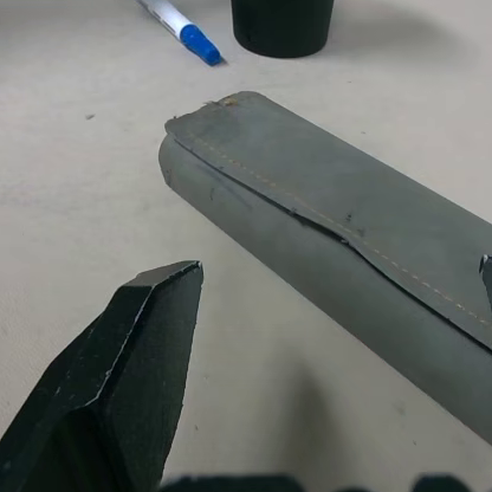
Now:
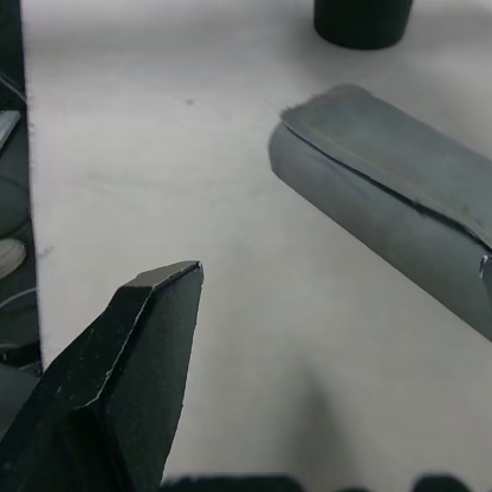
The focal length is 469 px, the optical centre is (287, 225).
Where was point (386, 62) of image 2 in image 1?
[305, 69]
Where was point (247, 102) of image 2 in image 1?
[152, 112]
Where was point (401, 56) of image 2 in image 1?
[322, 63]
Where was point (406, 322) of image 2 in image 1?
[292, 344]
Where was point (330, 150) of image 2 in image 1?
[212, 159]
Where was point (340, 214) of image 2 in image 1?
[231, 228]
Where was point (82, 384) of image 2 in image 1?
on the gripper
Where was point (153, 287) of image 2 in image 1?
on the gripper
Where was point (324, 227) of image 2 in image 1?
[217, 243]
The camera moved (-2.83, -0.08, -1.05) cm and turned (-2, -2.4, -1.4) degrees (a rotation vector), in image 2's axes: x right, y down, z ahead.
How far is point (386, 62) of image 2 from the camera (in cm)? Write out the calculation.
Match in image 1: (305, 69)
Lens distortion: small
With the camera's turn undone = (305, 69) rotated by (2, 2.4, 1.4) degrees = (329, 51)
Disparity in x = 329 - 386 = -57 px
Pixels from centre = 329 - 287 = 42 px
Depth = (focal length * move right - pixels from centre * move ahead) / disparity = (469 * (-2.83) - 42 * (-1.05)) / (-57) = (-1327.27 - (-44.1)) / (-57) = -1283.17 / (-57) = 22.5 cm
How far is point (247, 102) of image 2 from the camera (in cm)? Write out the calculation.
Match in image 1: (152, 112)
Lens distortion: small
With the camera's turn undone = (152, 112) rotated by (2, 2.4, 1.4) degrees = (175, 93)
Disparity in x = 175 - 247 = -72 px
Pixels from centre = 175 - 287 = -112 px
Depth = (focal length * move right - pixels from centre * move ahead) / disparity = (469 * (-2.83) - (-112) * (-1.05)) / (-72) = (-1327.27 - 117.6) / (-72) = -1444.87 / (-72) = 20.1 cm
